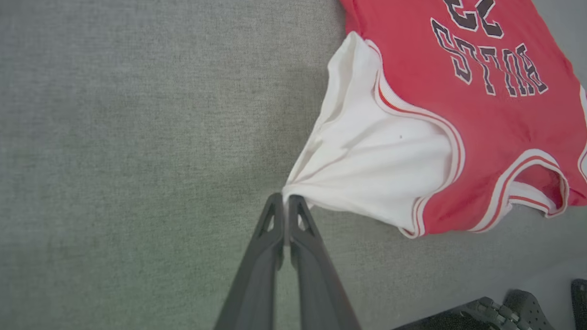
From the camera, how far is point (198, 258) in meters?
0.147

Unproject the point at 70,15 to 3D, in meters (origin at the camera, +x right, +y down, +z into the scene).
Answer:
(-0.154, -0.104, 0.148)

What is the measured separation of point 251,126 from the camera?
0.166m

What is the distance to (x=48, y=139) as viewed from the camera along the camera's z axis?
0.135 m

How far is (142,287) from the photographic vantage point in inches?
5.43

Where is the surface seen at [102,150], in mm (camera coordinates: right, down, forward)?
(-119, -9, 141)

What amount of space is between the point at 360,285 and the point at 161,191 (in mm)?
152

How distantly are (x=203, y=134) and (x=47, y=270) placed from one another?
118 mm

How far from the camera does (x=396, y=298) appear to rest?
18.0cm

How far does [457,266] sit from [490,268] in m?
0.046

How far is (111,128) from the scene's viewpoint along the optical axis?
0.474ft

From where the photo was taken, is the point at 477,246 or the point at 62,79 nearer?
the point at 62,79

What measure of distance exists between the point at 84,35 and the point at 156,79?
0.187 ft

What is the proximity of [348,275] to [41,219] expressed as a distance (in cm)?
19.7

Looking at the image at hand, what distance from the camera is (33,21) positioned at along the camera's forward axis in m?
0.141

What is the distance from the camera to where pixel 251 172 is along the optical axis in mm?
161

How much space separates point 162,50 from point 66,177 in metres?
0.103

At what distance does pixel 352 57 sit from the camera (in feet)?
0.518

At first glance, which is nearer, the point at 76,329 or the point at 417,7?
the point at 76,329

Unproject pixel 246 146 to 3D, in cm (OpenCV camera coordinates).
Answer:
(-3.3, -1.2, 16.3)
